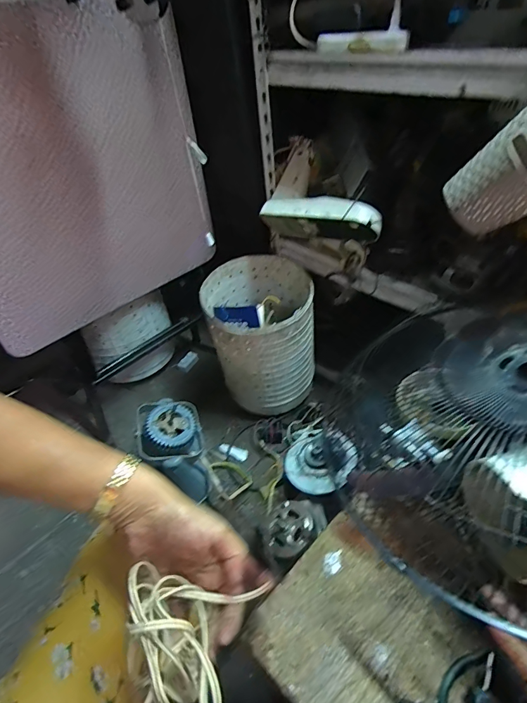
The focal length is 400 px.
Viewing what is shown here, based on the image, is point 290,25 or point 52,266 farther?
point 52,266

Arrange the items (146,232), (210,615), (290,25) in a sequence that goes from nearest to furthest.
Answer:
(210,615), (290,25), (146,232)

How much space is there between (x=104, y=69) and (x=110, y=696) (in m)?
0.955

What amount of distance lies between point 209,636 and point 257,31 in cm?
90.7

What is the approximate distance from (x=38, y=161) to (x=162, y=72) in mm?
318

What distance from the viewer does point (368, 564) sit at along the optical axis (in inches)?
20.43

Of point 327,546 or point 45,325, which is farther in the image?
point 45,325

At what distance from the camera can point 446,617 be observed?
1.531ft

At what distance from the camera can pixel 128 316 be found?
1.098m

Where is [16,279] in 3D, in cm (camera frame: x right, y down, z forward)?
(-49.7, -14.5, 80.1)

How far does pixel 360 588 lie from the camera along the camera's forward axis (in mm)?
497

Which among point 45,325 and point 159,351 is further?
point 159,351

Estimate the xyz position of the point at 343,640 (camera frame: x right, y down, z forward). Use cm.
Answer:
(9.2, 33.4, 45.9)

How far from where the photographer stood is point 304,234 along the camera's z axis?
2.960 feet

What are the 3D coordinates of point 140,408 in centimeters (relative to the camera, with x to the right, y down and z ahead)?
(-28.8, 13.4, 93.3)

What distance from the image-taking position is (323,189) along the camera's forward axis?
0.927 metres

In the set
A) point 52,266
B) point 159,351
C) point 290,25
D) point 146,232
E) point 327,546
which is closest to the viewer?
point 327,546

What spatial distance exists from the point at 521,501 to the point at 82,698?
435 mm

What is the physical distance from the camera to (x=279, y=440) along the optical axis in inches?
41.41

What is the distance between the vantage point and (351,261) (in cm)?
85.6

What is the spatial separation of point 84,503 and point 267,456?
28.86 inches

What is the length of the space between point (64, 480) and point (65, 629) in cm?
17.9

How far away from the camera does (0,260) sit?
2.503 ft
